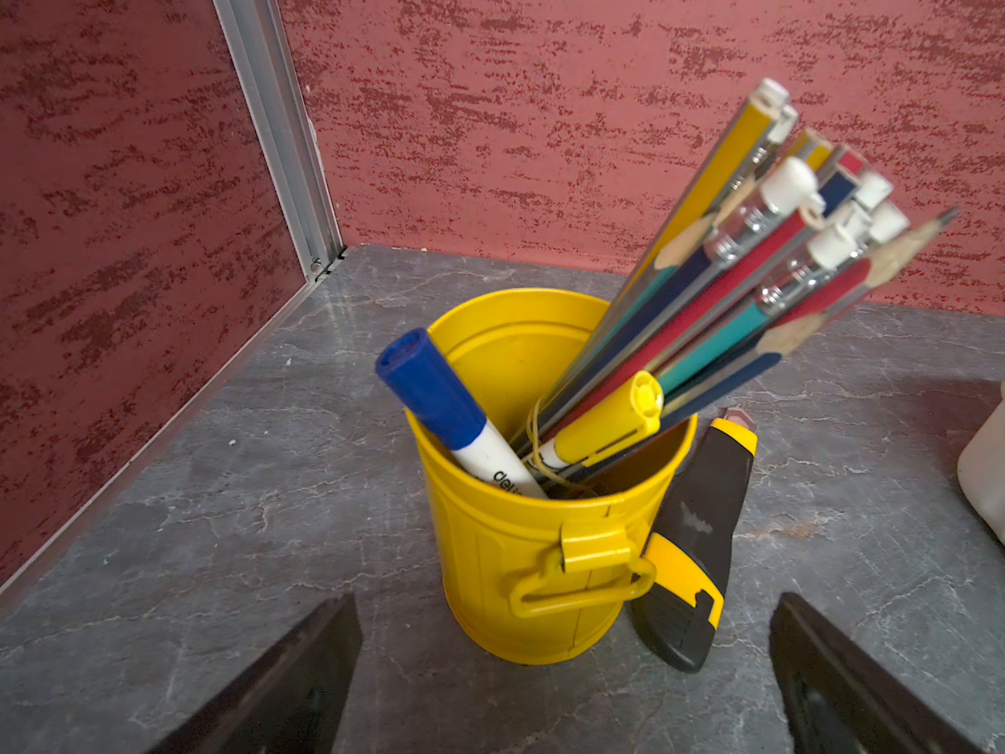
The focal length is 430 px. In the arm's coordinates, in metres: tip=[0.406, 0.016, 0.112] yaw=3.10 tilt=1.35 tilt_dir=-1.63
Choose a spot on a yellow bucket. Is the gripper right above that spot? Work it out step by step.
Yellow bucket: at (546, 566)
Going straight down, the gripper lands at: (539, 740)
Gap right in the picture ≈ -0.003 m
Gap up in the picture ≈ 0.016 m
Picture right, in the arm's axes = (cos(yaw), sin(yaw)) = (cos(3.10), sin(3.10)) = (-0.999, 0.042)
Picture up, in the arm's axes = (-sin(yaw), cos(yaw)) = (-0.042, -0.999)
Move = gap right × picture right + gap up × picture up = -0.003 × (-0.999, 0.042) + 0.016 × (-0.042, -0.999) = (0.002, -0.016) m
Target = tip + move = (0.406, 0.016) + (0.002, -0.016) = (0.408, 0.000) m
Distance to move = √(0.002² + (-0.016)²) = 0.016 m
Lined up (within 0.02 m)? 0.016 < 0.02, so yes
